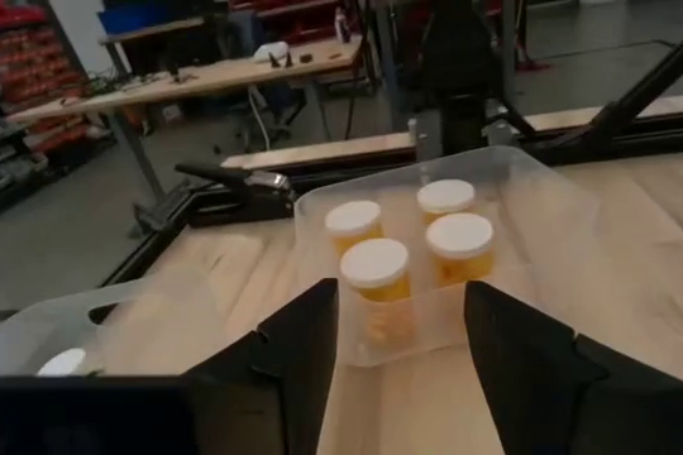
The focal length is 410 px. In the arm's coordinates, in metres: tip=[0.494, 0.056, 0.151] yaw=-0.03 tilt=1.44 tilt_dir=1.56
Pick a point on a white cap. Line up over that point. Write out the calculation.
White cap: pixel (376, 259)
Spot straight below the gripper: below the picture
Gap right in the picture ≈ -0.021 m
Gap up in the picture ≈ 0.143 m
Picture right, in the arm's axes = (cos(yaw), sin(yaw)) = (cos(-0.03), sin(-0.03)) = (1.000, -0.030)
Picture up, in the arm's axes = (-sin(yaw), cos(yaw)) = (0.030, 1.000)
Move = gap right × picture right + gap up × picture up = -0.021 × (1.000, -0.030) + 0.143 × (0.030, 1.000) = (-0.017, 0.144) m
Target = tip + move = (0.494, 0.056) + (-0.017, 0.144) = (0.477, 0.200) m
Distance to move = √((-0.017)² + 0.144²) = 0.145 m
Already lined up (within 0.02 m)? 0.145 ≥ 0.02, so no
